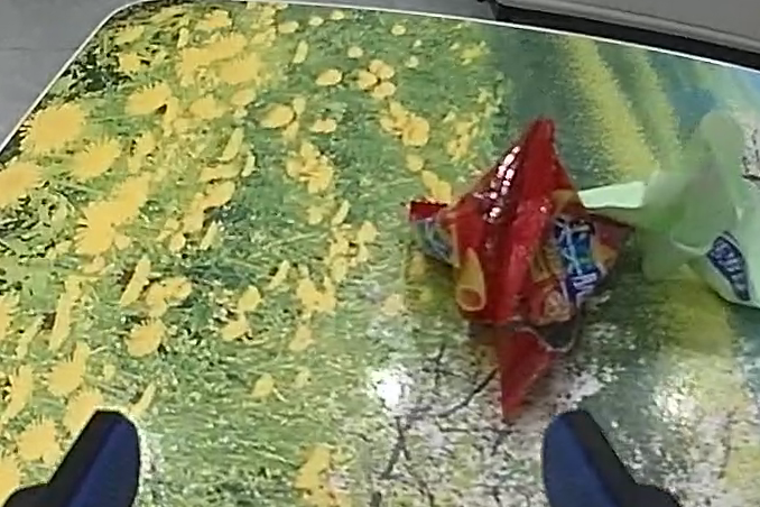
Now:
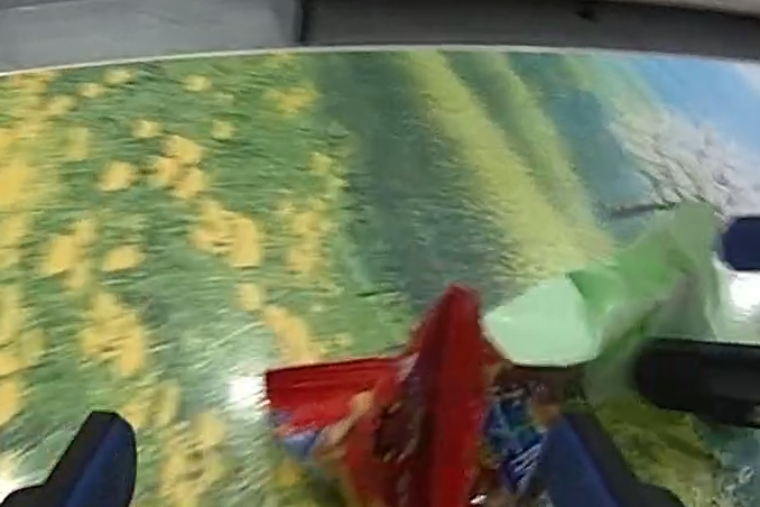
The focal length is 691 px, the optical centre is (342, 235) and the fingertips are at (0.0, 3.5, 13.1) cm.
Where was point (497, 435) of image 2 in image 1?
[565, 257]
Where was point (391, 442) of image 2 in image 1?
[486, 209]
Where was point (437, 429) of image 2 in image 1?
[518, 207]
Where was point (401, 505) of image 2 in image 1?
[486, 258]
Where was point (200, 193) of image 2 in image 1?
[389, 97]
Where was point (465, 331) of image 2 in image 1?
[543, 147]
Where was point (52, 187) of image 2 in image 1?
[277, 76]
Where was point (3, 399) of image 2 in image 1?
[220, 193]
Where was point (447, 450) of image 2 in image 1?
[523, 224]
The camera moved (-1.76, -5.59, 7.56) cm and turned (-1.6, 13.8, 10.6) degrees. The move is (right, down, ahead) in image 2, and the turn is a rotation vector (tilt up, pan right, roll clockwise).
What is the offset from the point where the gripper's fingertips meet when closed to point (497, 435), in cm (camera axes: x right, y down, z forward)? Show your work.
Same point in image 1: (565, 257)
Lens distortion: small
Corrected for the turn = (565, 257) rotated by (1.6, -13.8, -10.6) degrees = (391, 213)
Disparity in y = 213 - 435 = -222 px
Pixels from centre = 213 - 235 = -22 px
Depth = (focal length * move down - pixels from centre * move ahead) / disparity = (691 * (-5.59) - (-22) * 7.56) / (-222) = (-3862.69 - (-166.32)) / (-222) = -3696.37 / (-222) = 16.7 cm
Right of the camera ≈ 3.9 cm
Down from the camera ≈ 5.0 cm
From the fingertips = (right, down, depth) - fingertips = (3.9, 5.0, 16.7) - (0.0, 3.5, 13.1) = (3.9, 1.5, 3.6) cm
Is that point where the fingertips would close? no
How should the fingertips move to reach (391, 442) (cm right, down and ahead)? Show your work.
Same point in image 1: (486, 209)
Lens distortion: small
Corrected for the turn = (486, 209) rotated by (1.6, -13.8, -10.6) degrees = (310, 180)
Disparity in y = 180 - 442 = -262 px
Pixels from centre = 180 - 235 = -55 px
Depth = (focal length * move down - pixels from centre * move ahead) / disparity = (691 * (-5.59) - (-55) * 7.56) / (-262) = (-3862.69 - (-415.8)) / (-262) = -3446.89 / (-262) = 13.2 cm
Right of the camera ≈ 1.0 cm
Down from the camera ≈ 4.1 cm
From the fingertips = (right, down, depth) - fingertips = (1.0, 4.1, 13.2) - (0.0, 3.5, 13.1) = (1.0, 0.6, 0.1) cm
Is that point where the fingertips would close? yes
